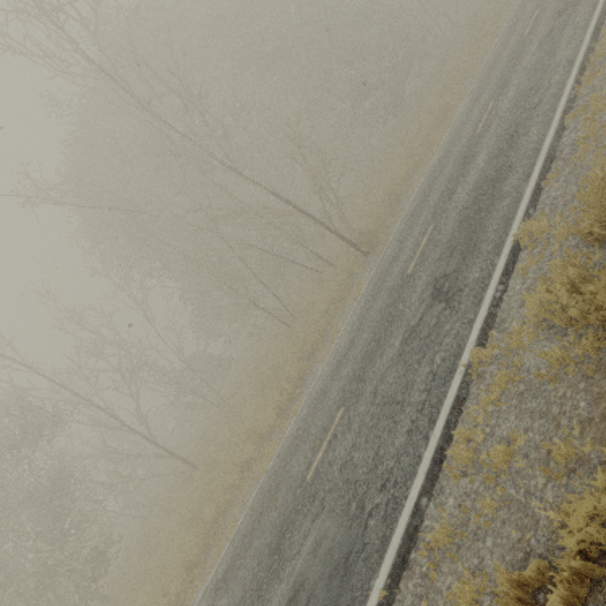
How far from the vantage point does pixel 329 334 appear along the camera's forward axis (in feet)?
54.2

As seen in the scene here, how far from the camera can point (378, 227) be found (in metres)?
19.0

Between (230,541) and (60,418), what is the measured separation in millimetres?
12817

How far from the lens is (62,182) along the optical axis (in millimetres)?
19181

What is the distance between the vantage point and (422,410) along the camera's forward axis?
7.31 m

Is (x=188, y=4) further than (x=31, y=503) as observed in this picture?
Yes

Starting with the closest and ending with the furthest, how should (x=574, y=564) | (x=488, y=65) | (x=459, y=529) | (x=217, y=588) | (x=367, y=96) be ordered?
(x=574, y=564), (x=459, y=529), (x=217, y=588), (x=488, y=65), (x=367, y=96)

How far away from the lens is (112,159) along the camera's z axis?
29456mm

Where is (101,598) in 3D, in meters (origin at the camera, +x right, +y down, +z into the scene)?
(-8.08, 12.21, 23.21)

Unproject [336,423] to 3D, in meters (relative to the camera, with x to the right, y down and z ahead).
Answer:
(0.71, 2.31, 10.02)

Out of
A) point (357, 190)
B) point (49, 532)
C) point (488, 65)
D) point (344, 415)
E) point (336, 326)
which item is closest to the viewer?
point (344, 415)

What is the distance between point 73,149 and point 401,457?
2822 centimetres

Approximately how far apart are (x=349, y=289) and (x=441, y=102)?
10.4 metres

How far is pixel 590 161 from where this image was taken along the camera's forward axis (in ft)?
24.4

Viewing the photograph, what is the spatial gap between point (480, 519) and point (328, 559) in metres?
2.80

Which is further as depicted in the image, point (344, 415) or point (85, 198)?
point (85, 198)

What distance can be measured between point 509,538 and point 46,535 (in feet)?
69.3

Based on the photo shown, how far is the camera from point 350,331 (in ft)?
44.0

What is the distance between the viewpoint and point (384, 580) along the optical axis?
5852 mm

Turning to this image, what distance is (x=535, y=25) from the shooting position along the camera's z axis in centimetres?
1510

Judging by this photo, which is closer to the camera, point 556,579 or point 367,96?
point 556,579

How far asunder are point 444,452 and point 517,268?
294 cm

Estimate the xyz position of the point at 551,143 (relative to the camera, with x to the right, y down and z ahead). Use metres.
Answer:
(4.58, -2.93, 8.87)
